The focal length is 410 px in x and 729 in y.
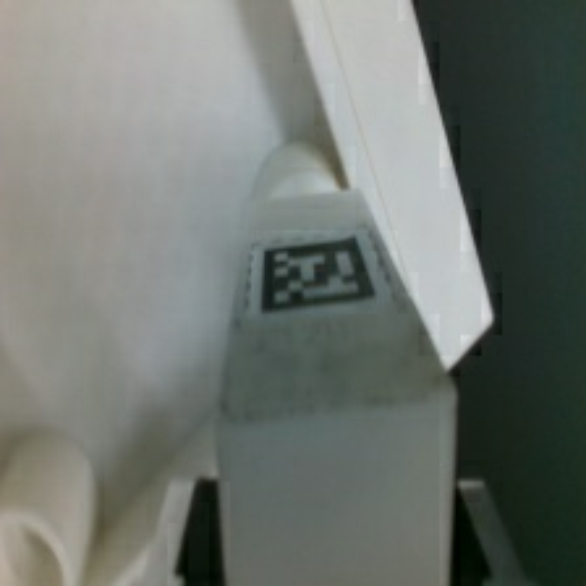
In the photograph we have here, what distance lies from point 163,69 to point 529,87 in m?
0.13

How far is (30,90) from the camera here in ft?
0.44

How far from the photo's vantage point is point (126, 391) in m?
0.16

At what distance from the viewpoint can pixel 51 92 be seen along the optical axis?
13.4 cm

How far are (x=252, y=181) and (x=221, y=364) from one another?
0.138 ft

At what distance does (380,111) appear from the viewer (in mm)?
117

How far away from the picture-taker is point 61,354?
15.3cm

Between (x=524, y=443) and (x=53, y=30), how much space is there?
20.2 centimetres

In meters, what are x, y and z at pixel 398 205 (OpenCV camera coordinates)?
(0.030, -0.014, 0.123)

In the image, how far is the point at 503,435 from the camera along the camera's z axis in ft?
0.59

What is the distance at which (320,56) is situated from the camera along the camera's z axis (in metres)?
0.11

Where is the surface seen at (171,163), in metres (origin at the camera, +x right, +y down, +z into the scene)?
(-0.043, -0.024, 0.141)

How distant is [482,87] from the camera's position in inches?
5.81

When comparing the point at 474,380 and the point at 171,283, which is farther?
the point at 474,380

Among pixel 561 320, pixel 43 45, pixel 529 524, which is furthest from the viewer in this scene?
pixel 529 524

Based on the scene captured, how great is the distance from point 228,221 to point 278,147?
0.91 inches

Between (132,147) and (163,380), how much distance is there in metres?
0.05

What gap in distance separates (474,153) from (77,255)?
0.474ft

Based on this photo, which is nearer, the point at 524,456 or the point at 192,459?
the point at 192,459

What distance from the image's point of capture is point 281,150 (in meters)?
0.14

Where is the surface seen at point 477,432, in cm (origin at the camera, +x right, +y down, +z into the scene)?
(7.8, 3.5, 17.9)

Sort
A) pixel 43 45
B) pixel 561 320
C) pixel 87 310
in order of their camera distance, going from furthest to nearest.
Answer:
pixel 561 320 → pixel 87 310 → pixel 43 45
